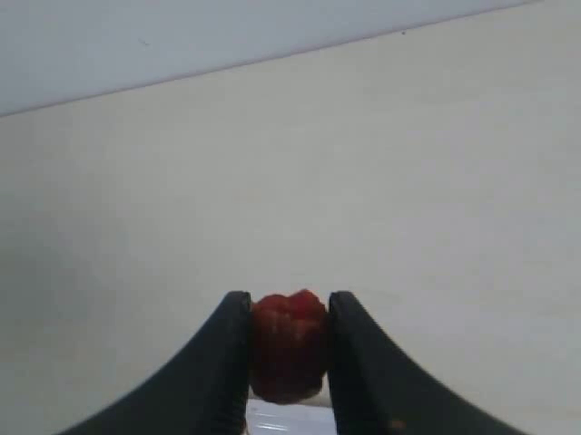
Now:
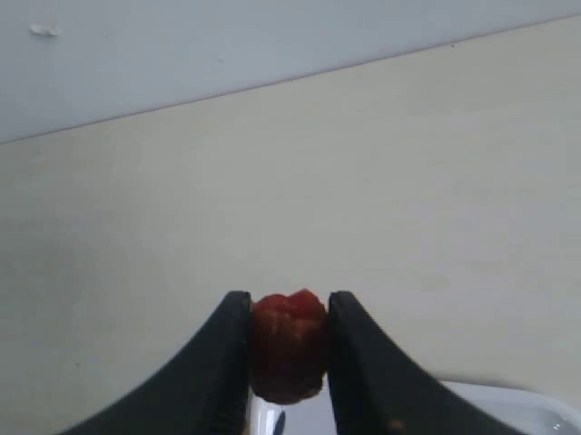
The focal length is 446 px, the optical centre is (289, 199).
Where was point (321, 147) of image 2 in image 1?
[263, 144]
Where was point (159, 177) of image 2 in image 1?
[83, 177]
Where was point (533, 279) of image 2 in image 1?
[490, 294]
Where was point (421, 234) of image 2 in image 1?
[369, 242]
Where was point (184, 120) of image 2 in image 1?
[113, 112]
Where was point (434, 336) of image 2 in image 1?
hidden
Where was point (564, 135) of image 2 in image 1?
[524, 132]
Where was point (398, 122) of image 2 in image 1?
[346, 117]
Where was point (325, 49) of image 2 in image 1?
[265, 33]
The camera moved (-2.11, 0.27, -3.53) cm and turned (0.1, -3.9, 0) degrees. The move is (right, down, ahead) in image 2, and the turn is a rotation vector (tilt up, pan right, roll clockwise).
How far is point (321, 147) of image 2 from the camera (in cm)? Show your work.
Match in image 1: (263, 144)
Lens distortion: small
Corrected for the turn = (263, 144) rotated by (-0.1, 3.9, 0) degrees = (293, 145)
Shift in x = 293 - 321 = -28 px
Pixels from centre = 293 - 289 = 4 px
Depth = (focal length * move right - pixels from centre * move ahead) / shift = (446 * (-2.11) - 4 * (-3.53)) / (-28) = (-941.06 - (-14.12)) / (-28) = -926.94 / (-28) = 33.1 cm
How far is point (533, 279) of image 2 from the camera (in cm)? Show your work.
Match in image 1: (490, 294)
Lens distortion: small
Corrected for the turn = (490, 294) rotated by (-0.1, 3.9, 0) degrees = (528, 298)
Shift in y = 298 - 279 = 19 px
Pixels from centre = 298 - 199 = 99 px
Depth = (focal length * move down - pixels from centre * move ahead) / shift = (446 * 0.27 - 99 * (-3.53)) / 19 = (120.42 - (-349.47)) / 19 = 469.89 / 19 = 24.7 cm
